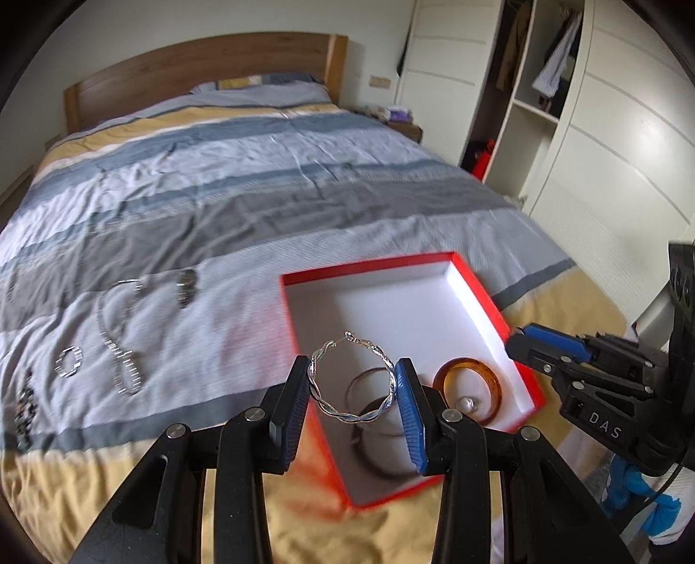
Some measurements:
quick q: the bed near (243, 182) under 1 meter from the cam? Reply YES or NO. YES
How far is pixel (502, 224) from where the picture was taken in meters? approx. 0.464 meters
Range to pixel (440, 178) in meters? approx. 0.579 meters
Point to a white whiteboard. I can't find the white whiteboard in this picture.
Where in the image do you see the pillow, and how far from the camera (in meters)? (279, 79), 1.111 meters
